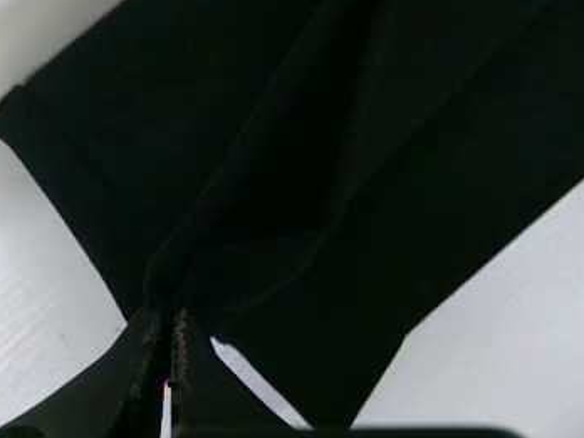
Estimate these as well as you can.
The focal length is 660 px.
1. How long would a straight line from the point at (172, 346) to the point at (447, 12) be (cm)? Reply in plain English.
Looks like 21.6 centimetres.
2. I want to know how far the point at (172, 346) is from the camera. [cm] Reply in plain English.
The camera is 11.3 centimetres from the point at (172, 346).
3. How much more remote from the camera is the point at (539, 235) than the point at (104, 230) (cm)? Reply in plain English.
8.2 centimetres.
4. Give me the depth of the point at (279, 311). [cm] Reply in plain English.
Close to 28.3 centimetres.
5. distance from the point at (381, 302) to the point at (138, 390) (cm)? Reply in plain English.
Roughly 21.9 centimetres in a straight line.
